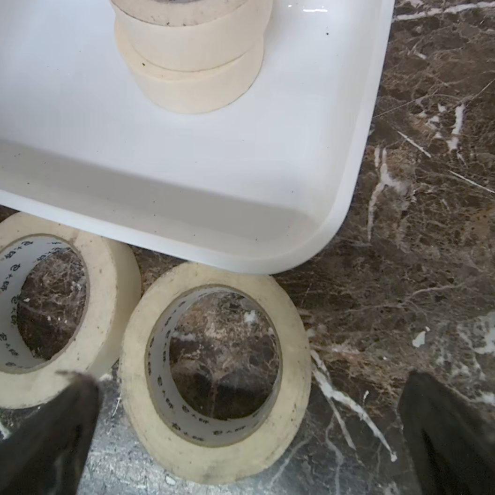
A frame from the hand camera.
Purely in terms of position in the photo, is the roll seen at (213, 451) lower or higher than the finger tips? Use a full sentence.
In the photo, the roll seen at (213, 451) appears lower than the finger tips.

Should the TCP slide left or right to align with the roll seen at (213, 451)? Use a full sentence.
To center on the roll seen at (213, 451), the arm must translate left.

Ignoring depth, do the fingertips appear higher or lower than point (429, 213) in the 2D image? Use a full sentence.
In the 2D image, the fingertips appear lower than point (429, 213).

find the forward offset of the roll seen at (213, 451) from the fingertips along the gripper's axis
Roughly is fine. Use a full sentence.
Along the tool axis, the roll seen at (213, 451) sits beyond the tool tip by 4 centimetres.

